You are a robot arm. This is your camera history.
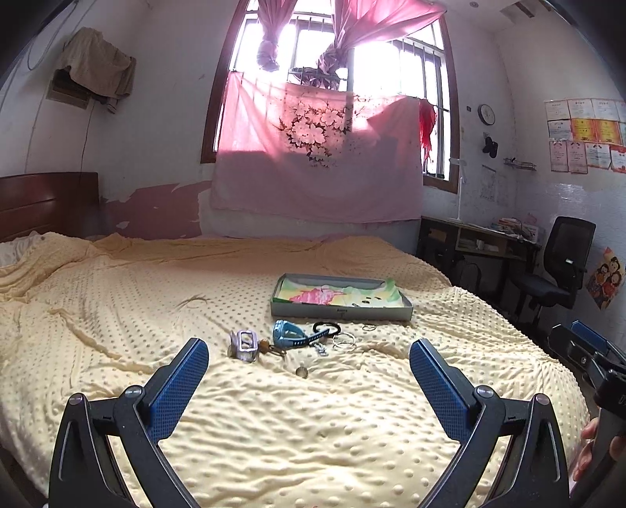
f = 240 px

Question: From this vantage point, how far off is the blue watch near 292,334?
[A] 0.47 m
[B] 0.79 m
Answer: [A] 0.47 m

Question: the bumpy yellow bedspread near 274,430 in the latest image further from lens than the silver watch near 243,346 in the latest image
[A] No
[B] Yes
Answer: [A] No

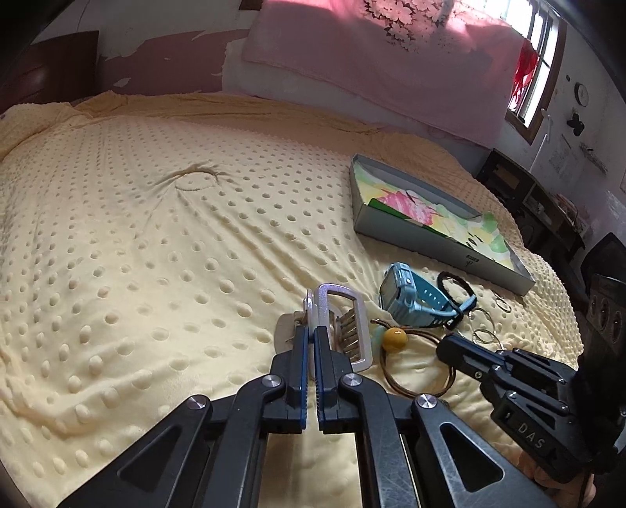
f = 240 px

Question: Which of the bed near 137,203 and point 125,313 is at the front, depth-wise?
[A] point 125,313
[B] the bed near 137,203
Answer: [A] point 125,313

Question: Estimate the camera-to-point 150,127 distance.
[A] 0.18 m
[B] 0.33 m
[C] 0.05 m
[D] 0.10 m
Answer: [B] 0.33 m

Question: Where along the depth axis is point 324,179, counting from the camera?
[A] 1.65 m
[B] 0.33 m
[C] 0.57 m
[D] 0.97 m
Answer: [B] 0.33 m

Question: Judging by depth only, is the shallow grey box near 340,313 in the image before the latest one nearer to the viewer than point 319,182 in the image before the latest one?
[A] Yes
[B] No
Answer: [A] Yes

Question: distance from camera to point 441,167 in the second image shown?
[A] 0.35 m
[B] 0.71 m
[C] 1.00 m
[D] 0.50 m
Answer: [B] 0.71 m

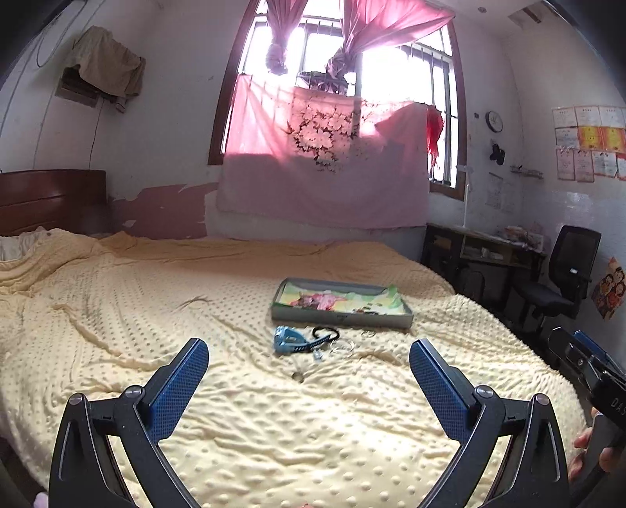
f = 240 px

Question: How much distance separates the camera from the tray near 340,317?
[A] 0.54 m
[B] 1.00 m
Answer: [A] 0.54 m

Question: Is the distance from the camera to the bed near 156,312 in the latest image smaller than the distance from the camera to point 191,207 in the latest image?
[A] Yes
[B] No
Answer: [A] Yes

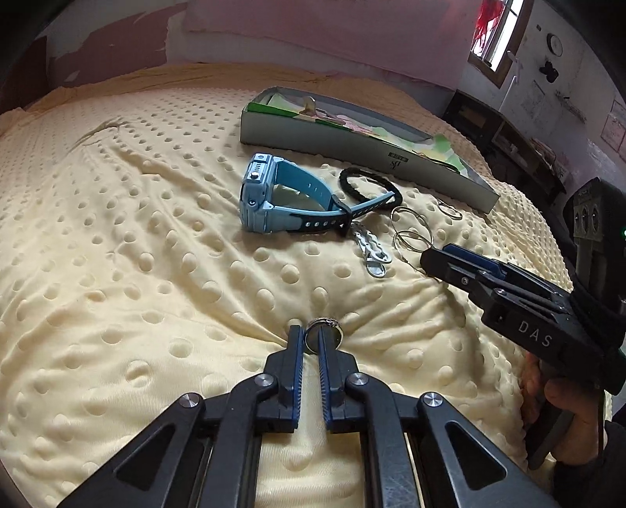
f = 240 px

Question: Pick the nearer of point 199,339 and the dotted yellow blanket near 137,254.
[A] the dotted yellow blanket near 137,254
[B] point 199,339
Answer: [B] point 199,339

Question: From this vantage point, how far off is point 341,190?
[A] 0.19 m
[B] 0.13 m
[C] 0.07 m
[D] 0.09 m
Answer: [A] 0.19 m

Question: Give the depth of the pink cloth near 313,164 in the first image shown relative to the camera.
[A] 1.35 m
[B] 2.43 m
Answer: [A] 1.35 m

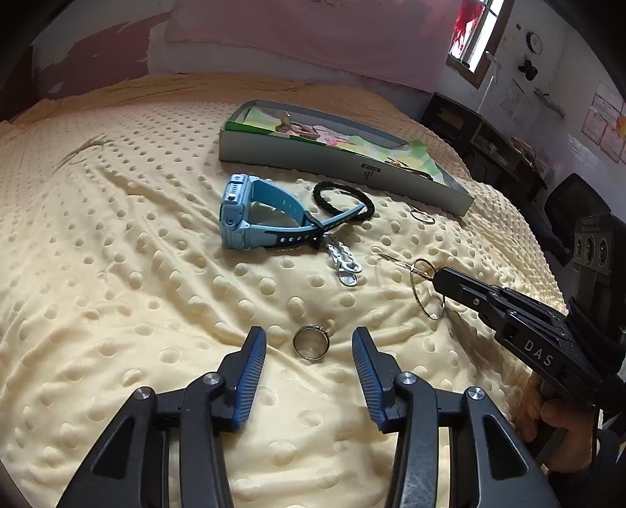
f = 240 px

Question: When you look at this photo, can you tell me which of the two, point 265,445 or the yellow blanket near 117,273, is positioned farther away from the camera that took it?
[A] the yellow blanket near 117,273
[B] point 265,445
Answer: [A] the yellow blanket near 117,273

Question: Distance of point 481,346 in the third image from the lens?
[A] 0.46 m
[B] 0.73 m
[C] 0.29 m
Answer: [A] 0.46 m

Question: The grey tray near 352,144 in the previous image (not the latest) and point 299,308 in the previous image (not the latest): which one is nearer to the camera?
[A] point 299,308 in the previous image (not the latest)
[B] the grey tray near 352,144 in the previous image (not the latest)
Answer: [A] point 299,308 in the previous image (not the latest)

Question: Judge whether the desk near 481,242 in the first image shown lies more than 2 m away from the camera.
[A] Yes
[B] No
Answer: [B] No

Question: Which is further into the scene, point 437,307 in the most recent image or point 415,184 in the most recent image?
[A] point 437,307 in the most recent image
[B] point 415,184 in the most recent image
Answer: [B] point 415,184 in the most recent image

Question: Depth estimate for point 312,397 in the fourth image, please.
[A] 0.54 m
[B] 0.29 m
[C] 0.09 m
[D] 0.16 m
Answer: [C] 0.09 m

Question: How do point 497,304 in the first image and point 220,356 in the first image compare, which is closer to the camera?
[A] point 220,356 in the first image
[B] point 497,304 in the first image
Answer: [A] point 220,356 in the first image

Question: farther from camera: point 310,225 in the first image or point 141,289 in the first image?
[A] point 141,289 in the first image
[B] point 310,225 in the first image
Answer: [B] point 310,225 in the first image

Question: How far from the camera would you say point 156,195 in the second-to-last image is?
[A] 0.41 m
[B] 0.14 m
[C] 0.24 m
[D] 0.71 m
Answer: [B] 0.14 m

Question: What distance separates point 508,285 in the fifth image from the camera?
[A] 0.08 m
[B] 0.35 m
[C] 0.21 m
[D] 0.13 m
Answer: [C] 0.21 m

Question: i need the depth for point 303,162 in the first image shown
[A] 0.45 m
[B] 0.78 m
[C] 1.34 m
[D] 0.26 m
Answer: [C] 1.34 m

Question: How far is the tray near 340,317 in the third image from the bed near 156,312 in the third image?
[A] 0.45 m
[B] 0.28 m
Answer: [A] 0.45 m

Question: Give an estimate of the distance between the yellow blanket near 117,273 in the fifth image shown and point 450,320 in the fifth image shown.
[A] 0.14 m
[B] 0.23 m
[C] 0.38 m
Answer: [B] 0.23 m

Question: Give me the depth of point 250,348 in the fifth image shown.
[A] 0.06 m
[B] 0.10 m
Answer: [B] 0.10 m

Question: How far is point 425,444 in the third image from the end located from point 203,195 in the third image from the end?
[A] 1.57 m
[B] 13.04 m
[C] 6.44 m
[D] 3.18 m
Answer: [A] 1.57 m

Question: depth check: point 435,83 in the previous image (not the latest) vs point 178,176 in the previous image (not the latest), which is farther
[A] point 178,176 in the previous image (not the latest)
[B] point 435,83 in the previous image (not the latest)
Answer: [B] point 435,83 in the previous image (not the latest)

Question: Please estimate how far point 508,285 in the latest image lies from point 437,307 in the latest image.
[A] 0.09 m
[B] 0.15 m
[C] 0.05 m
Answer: [B] 0.15 m

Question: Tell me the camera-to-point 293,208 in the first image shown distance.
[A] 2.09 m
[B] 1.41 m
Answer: [B] 1.41 m

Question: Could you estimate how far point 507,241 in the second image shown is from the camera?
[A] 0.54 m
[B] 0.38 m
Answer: [A] 0.54 m

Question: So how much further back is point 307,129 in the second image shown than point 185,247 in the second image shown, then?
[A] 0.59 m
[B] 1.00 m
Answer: [A] 0.59 m

